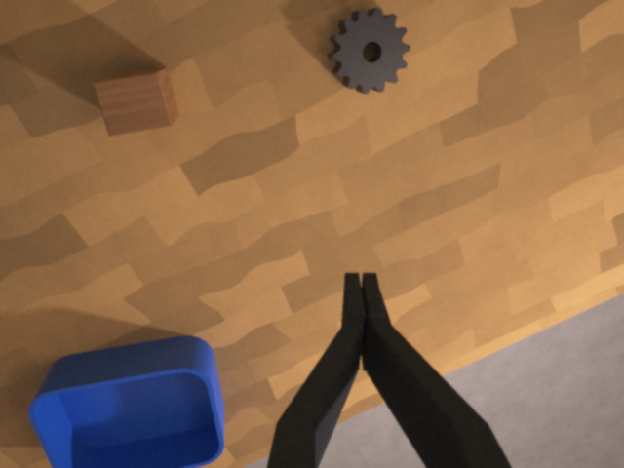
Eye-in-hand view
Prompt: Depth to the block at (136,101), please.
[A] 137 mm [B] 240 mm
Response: B

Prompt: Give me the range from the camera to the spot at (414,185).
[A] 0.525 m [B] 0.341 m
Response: B

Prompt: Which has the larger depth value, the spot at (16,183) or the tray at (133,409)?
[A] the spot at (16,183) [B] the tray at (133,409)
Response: B

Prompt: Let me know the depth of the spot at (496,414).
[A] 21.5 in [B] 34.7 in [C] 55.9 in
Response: C

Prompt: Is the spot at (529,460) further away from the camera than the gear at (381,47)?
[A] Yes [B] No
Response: A

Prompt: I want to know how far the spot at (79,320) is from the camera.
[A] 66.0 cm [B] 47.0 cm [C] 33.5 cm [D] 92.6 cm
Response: C

